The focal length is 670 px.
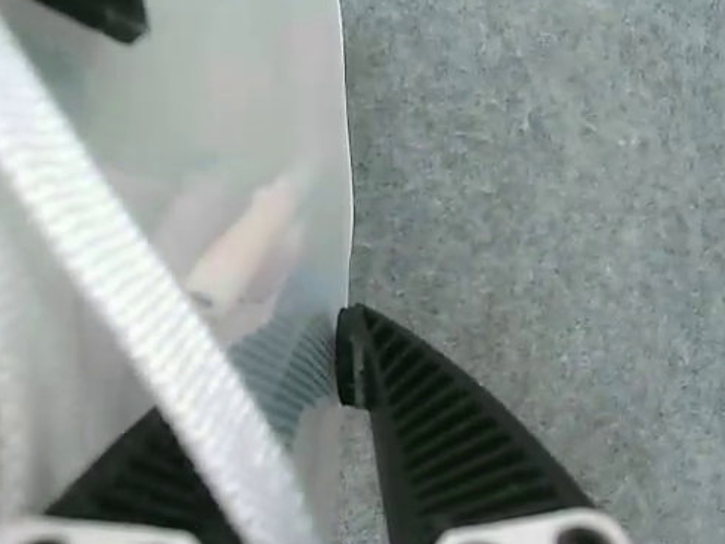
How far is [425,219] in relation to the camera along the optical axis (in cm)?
28.7

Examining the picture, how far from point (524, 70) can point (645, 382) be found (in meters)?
0.157

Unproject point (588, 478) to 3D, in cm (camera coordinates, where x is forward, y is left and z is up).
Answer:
(32.1, -10.6, -9.7)

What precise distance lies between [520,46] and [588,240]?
3.62 inches

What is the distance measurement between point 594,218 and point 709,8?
0.364 feet

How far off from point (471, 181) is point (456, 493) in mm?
215

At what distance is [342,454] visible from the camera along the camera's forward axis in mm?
294

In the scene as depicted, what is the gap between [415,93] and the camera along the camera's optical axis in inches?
10.97

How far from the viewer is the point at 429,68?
0.913 ft

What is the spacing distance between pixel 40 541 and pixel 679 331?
0.309 m

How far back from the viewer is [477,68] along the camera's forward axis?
28.2 centimetres

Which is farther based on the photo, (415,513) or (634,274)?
(634,274)

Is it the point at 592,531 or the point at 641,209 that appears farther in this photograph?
the point at 641,209

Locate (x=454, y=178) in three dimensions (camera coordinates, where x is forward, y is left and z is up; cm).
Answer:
(28.7, -4.0, 4.0)

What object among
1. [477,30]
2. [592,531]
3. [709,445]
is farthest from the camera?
[709,445]

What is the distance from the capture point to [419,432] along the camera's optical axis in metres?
0.100

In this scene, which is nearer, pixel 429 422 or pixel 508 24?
pixel 429 422

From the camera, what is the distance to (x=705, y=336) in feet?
1.061

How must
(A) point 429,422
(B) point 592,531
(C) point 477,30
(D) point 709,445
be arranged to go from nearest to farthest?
(B) point 592,531
(A) point 429,422
(C) point 477,30
(D) point 709,445

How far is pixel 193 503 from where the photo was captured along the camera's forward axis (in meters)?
0.084

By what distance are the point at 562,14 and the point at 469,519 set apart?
10.25 inches

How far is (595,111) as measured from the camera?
29.7 cm

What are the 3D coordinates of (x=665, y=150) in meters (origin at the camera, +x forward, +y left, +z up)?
(0.306, -0.140, 0.056)
